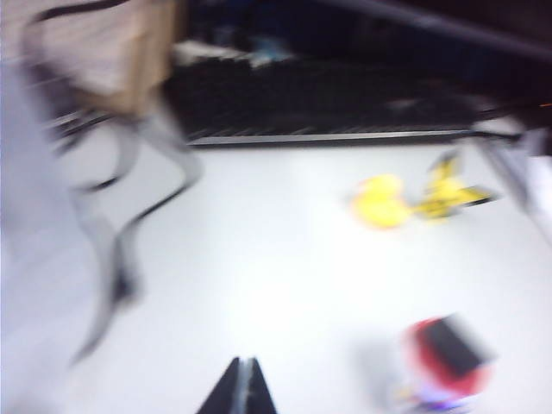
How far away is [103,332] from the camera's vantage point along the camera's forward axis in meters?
0.245

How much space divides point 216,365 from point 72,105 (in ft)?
0.900

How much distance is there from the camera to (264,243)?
0.336 m

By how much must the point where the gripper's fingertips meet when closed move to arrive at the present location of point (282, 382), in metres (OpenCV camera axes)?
(0.009, 0.075, 0.159)

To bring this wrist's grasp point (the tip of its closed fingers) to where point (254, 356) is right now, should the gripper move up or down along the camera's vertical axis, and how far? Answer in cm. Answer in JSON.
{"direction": "down", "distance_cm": 6.0}

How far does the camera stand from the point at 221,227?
335 mm

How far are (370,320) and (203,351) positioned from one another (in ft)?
0.435

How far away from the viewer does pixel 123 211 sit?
31.7 cm

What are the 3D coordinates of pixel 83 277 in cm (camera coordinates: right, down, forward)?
(-13.1, 4.5, 25.7)

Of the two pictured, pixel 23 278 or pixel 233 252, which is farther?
pixel 233 252

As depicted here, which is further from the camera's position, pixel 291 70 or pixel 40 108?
pixel 291 70

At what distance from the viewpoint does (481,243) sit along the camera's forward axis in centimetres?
42.3

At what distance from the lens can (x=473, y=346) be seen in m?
0.240

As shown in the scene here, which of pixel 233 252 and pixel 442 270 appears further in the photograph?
pixel 442 270

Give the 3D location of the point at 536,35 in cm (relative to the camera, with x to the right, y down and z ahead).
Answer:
(36.8, -25.0, 56.8)

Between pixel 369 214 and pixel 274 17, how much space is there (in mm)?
327

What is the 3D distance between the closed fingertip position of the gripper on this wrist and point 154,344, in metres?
0.177

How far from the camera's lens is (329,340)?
0.286m

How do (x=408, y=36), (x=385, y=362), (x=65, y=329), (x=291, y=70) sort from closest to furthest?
(x=65, y=329) < (x=385, y=362) < (x=291, y=70) < (x=408, y=36)

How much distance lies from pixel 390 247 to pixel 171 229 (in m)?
0.204

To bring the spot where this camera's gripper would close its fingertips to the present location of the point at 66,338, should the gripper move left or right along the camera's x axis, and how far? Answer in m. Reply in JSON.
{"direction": "left", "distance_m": 0.117}

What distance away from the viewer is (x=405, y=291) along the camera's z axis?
34.3cm

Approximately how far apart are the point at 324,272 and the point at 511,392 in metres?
0.166

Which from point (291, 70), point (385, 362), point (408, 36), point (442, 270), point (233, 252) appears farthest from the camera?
point (408, 36)

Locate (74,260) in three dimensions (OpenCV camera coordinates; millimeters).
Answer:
(-136, 34, 257)

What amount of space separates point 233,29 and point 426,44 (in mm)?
299

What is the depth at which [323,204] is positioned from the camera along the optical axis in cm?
39.7
